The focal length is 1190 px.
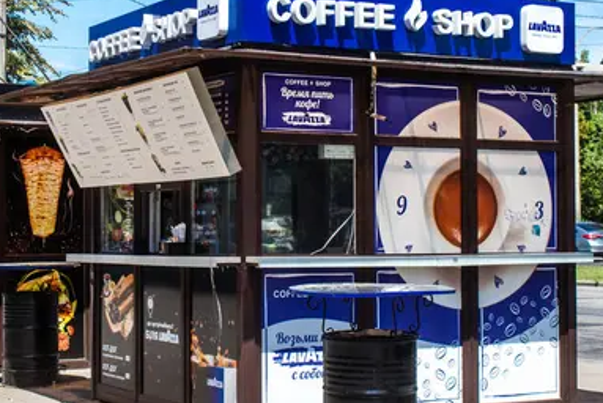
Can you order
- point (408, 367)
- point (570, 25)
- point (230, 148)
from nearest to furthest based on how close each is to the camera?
point (408, 367)
point (230, 148)
point (570, 25)

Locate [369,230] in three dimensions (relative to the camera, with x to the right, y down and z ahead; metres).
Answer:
(0.57, 0.25, 10.07)

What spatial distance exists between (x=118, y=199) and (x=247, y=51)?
10.1ft

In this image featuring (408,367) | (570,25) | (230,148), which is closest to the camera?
(408,367)

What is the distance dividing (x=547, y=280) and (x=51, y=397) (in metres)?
5.31

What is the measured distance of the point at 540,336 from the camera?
35.8 ft

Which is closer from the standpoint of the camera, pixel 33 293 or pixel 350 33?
pixel 350 33

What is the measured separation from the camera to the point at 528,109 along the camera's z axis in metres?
10.9

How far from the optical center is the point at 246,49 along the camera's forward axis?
9425mm

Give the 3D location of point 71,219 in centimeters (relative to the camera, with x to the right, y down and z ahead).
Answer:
(-291, 23, 1487)

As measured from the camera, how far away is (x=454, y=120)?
1056 cm

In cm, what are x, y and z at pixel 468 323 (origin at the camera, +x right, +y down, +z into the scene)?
(146, 107, 1053)

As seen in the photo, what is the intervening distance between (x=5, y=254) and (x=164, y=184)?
164 inches

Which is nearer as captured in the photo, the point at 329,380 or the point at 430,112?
the point at 329,380

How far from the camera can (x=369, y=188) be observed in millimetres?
10048

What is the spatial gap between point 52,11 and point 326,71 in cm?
2533

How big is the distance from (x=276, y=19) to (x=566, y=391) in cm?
438

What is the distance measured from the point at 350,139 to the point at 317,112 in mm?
383

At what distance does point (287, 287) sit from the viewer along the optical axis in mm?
9672

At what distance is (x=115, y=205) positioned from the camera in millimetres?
11867

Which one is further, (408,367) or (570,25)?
(570,25)

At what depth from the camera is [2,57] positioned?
682 inches

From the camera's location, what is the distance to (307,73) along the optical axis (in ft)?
32.1
